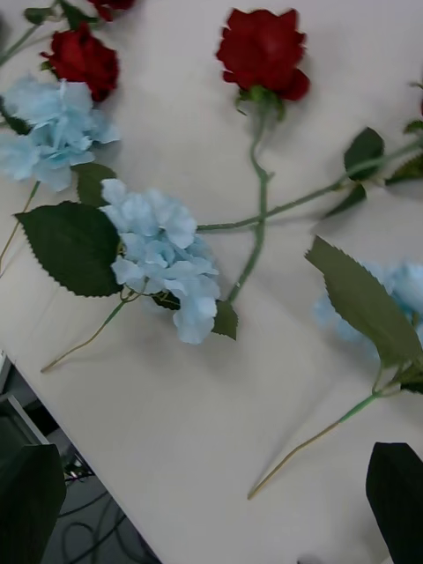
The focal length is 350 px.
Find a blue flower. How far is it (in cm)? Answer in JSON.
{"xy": [159, 241], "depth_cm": 30.0}
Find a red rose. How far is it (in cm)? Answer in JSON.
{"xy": [259, 48], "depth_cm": 29.9}
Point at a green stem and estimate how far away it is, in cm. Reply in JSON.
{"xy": [409, 147], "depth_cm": 30.2}
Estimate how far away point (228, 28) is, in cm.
31.5
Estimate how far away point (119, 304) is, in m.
0.419
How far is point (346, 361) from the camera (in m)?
0.314
